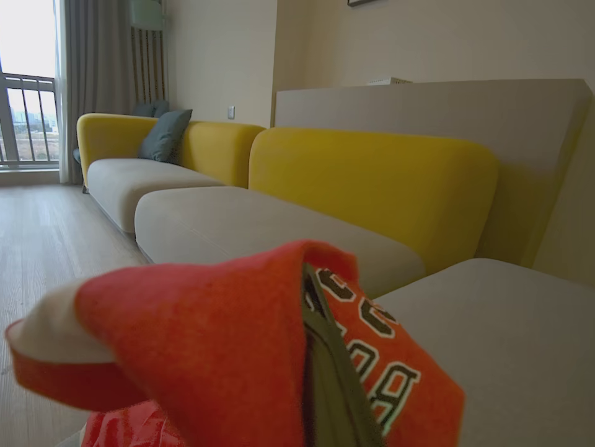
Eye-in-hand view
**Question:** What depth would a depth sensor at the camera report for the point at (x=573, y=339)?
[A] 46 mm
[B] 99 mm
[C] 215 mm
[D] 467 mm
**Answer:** D

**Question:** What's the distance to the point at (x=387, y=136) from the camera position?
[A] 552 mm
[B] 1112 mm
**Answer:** B

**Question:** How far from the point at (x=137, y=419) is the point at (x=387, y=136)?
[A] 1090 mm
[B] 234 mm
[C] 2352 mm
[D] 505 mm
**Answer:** A

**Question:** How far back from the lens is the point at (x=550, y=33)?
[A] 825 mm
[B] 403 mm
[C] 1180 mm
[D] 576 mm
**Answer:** C

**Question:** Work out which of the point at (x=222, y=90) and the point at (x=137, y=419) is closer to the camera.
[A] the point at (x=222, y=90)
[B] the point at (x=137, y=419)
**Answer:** B

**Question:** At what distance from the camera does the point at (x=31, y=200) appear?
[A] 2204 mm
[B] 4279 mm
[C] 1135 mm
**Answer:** A

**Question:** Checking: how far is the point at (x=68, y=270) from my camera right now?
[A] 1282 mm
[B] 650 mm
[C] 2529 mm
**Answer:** A

